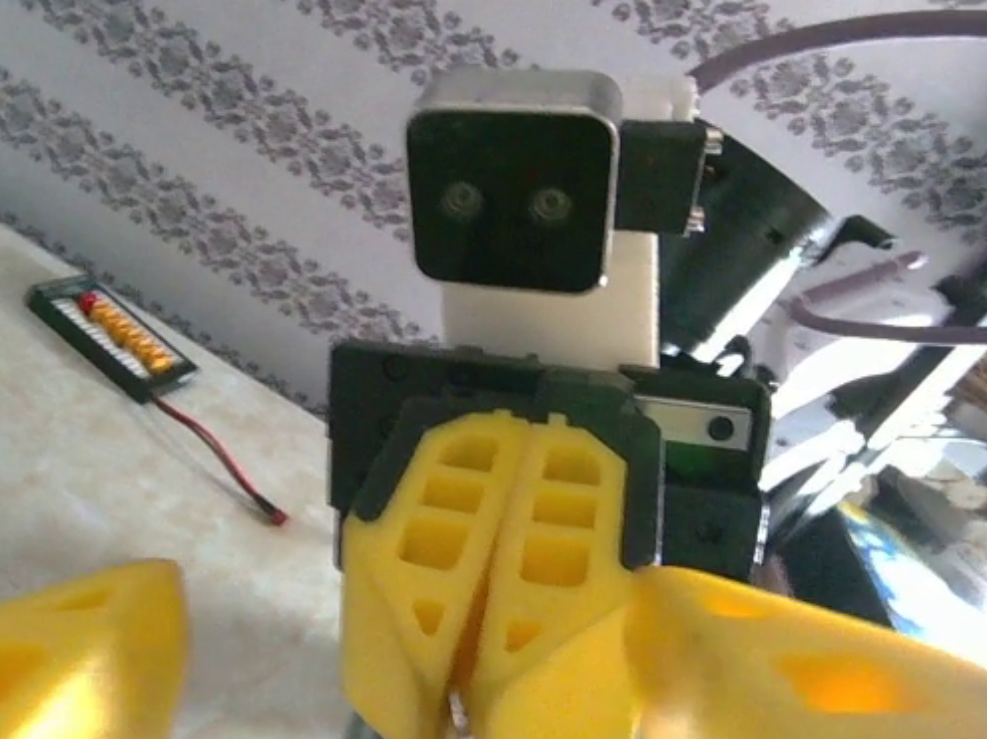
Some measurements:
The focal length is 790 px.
With a tolerance of 0.01 meters, is the gripper pointed at the key at (457, 736)? (Y/N)
N
